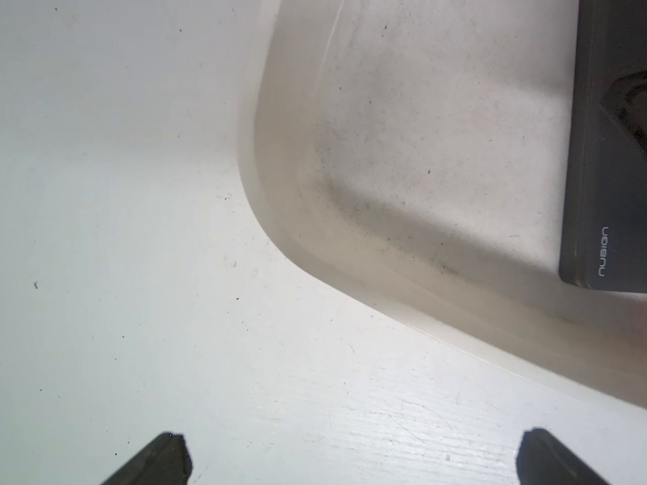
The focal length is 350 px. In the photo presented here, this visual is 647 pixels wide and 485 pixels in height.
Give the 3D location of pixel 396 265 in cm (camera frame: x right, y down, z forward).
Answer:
(4.9, 1.4, 22.7)

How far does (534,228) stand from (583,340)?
7.6cm

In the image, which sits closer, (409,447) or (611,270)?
(611,270)

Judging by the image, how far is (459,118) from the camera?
0.725 feet

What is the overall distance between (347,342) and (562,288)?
146mm

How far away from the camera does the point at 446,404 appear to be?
0.743 feet

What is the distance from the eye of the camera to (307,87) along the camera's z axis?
23.1 centimetres

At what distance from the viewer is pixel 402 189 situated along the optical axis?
0.226 meters

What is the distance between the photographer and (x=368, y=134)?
228 mm

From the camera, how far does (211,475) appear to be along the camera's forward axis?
0.242m

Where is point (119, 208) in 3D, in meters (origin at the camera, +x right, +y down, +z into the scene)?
(-0.133, -0.020, 0.246)

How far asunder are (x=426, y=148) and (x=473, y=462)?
0.200 meters

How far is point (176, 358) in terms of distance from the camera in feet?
0.798

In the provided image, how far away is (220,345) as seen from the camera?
0.788ft

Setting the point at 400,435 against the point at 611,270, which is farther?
the point at 400,435

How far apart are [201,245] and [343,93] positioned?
5.20 inches

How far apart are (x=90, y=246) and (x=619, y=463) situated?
1.249 feet

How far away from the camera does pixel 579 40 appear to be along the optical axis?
0.686 feet

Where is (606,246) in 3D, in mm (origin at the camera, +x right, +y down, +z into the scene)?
(167, 2, 191)

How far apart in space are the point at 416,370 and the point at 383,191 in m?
0.114

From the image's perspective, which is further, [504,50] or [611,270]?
[504,50]
